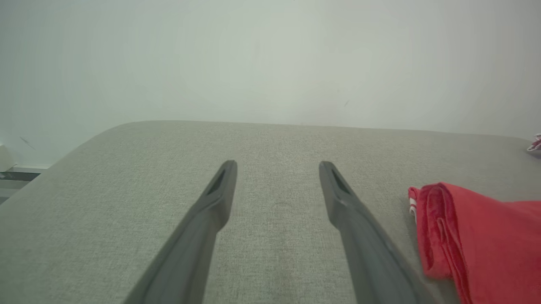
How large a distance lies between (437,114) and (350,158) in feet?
1.684

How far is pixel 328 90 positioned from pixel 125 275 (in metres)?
0.574

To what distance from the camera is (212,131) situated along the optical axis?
395 mm

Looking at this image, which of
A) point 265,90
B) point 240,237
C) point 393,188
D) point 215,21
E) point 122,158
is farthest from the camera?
point 265,90

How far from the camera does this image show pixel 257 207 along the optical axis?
0.229 m

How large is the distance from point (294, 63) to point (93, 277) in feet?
1.803

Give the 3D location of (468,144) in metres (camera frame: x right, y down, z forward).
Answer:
(0.406, -0.003, 0.403)

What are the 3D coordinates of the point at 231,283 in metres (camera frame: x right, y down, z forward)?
(-0.032, 0.114, 0.167)

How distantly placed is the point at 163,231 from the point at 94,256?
0.062 m

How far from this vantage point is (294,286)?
166 millimetres

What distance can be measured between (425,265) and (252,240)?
0.156 metres

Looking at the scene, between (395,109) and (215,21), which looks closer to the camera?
(215,21)

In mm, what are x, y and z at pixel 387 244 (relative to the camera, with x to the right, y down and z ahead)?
(37, 31, 63)

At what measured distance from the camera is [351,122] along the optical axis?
0.635m

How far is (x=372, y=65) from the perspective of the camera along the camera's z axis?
0.552 m

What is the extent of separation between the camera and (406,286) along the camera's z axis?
0.052 metres

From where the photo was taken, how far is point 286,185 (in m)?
0.259

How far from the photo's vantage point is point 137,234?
0.201 meters

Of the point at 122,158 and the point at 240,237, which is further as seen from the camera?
the point at 122,158

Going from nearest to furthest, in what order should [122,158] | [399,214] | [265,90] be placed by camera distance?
[399,214] → [122,158] → [265,90]

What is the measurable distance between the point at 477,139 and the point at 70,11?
1.010 metres

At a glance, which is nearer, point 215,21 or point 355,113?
point 215,21

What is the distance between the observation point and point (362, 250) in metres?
0.067
